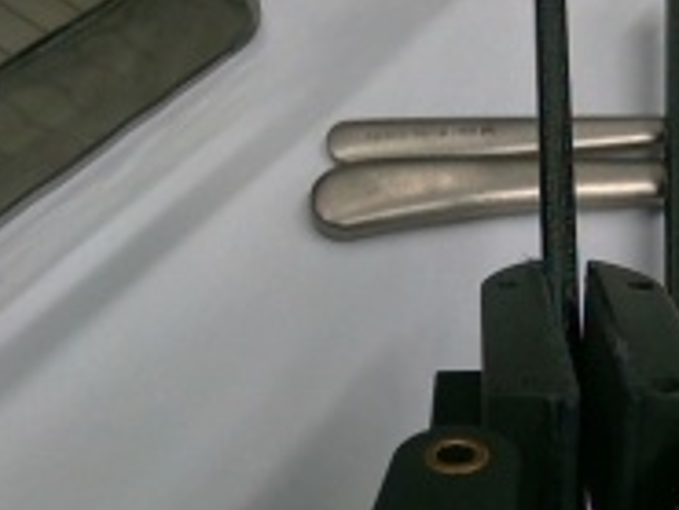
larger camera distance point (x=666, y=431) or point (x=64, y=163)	point (x=64, y=163)
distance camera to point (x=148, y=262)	6.9 inches
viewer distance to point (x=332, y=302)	6.6 inches
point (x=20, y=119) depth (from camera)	6.7 inches
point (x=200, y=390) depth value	6.2 inches
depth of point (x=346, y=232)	6.8 inches
